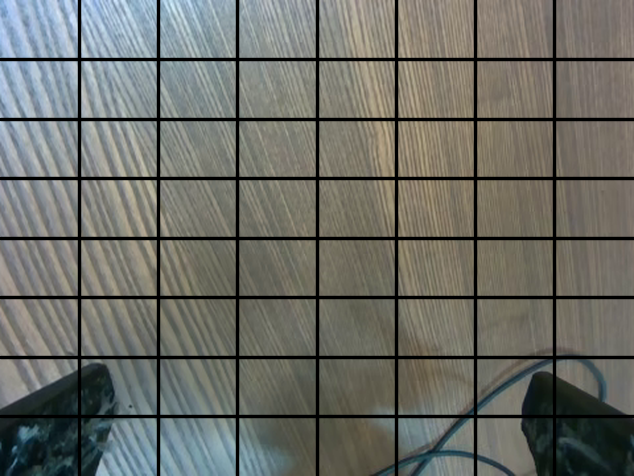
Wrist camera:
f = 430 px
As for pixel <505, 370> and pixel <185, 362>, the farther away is pixel <505, 370>.
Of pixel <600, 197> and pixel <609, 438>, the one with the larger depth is pixel <600, 197>.
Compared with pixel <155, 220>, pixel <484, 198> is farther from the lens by 5.4 cm.
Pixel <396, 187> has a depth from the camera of 26.6 cm.
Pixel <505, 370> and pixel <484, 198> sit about 14.8 cm from each other.
